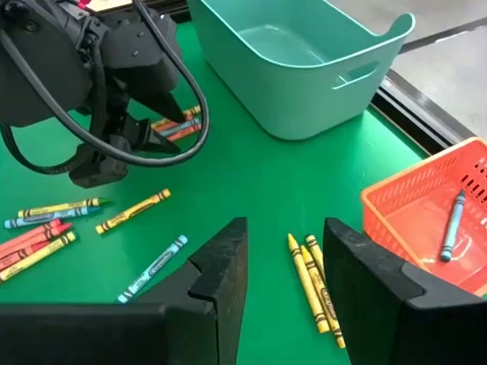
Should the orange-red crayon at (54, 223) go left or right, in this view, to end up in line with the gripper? right
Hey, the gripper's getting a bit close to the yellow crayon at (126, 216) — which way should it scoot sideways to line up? left
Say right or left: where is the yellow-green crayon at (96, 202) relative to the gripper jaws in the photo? left
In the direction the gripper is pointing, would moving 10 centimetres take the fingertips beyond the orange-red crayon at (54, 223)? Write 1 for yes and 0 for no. 0
